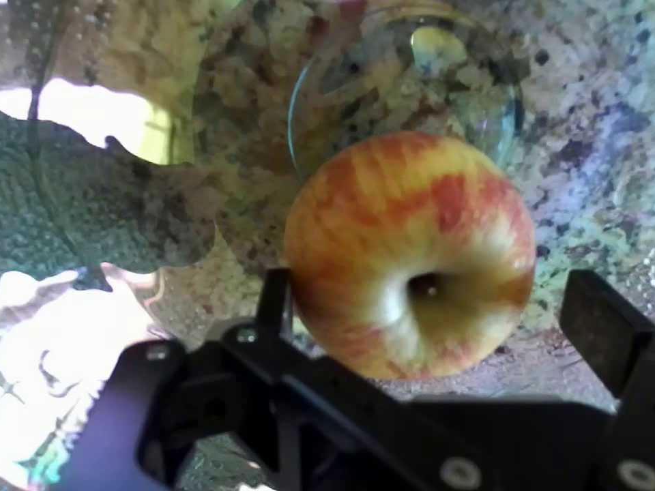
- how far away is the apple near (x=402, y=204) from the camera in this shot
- It's 132 mm away.
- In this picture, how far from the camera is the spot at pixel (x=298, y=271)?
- It's about 147 mm away.
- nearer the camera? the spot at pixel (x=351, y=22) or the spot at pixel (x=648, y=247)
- It's the spot at pixel (x=351, y=22).
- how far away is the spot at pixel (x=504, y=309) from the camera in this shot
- About 148 mm from the camera.
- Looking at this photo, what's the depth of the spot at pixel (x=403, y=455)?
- Maybe 72 mm.
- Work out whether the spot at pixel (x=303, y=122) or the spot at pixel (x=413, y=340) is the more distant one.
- My answer is the spot at pixel (x=303, y=122).
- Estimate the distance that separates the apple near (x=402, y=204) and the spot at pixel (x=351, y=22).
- It comes to 80 mm.
